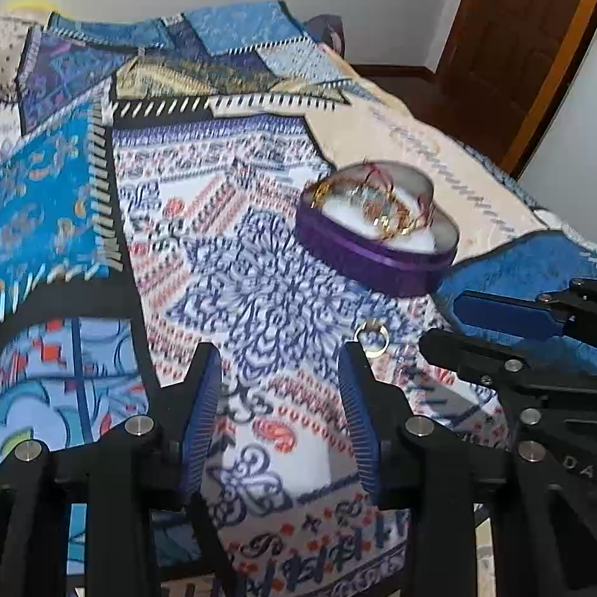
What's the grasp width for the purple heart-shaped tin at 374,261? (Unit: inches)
4.0 inches
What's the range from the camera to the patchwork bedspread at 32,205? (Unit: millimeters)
206 millimeters
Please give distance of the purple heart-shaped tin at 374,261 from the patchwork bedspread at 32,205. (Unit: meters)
0.215 meters
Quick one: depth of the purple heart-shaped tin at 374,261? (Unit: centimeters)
21.2 centimeters
